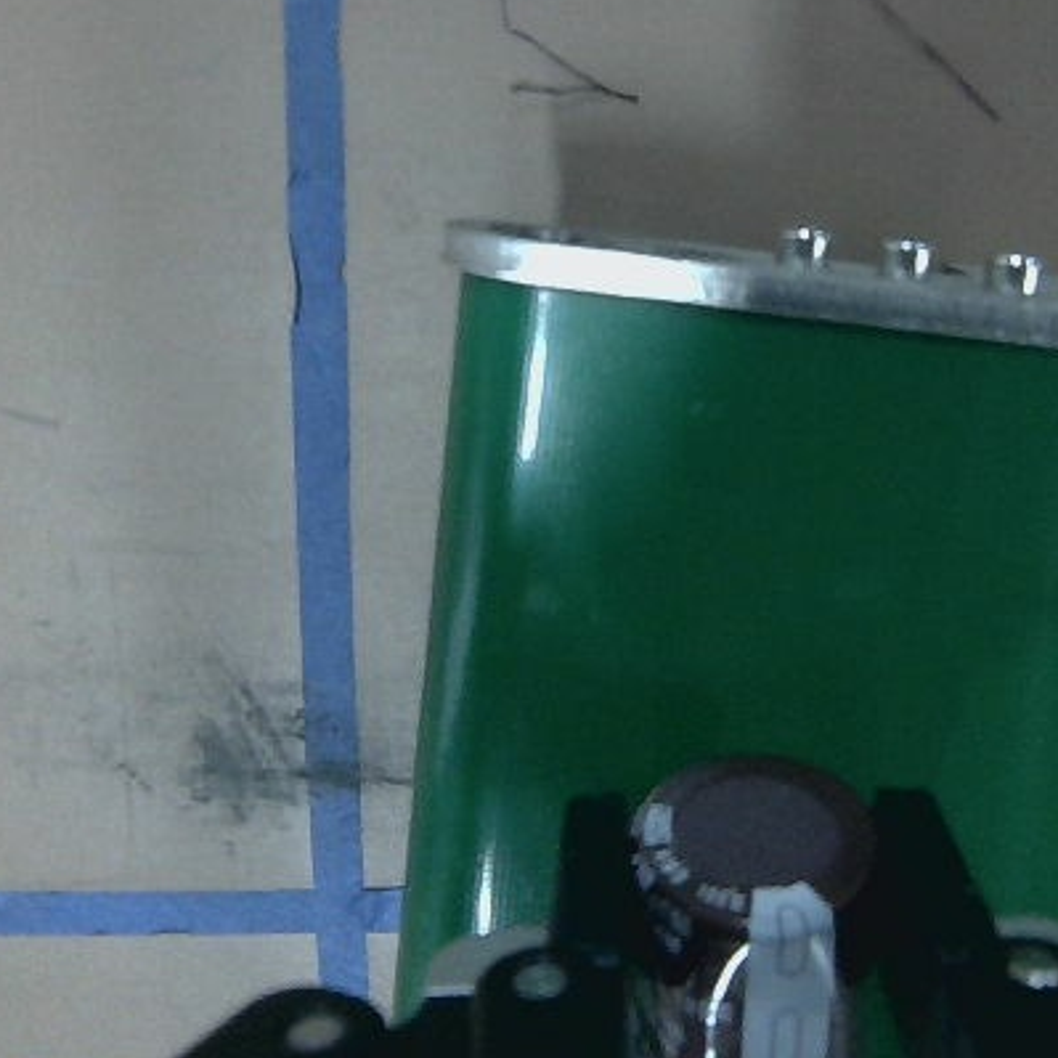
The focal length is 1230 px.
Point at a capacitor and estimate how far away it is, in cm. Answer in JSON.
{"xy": [754, 847], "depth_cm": 13.7}
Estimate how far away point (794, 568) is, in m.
0.167
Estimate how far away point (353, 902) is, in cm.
25.2
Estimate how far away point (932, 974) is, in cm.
12.0
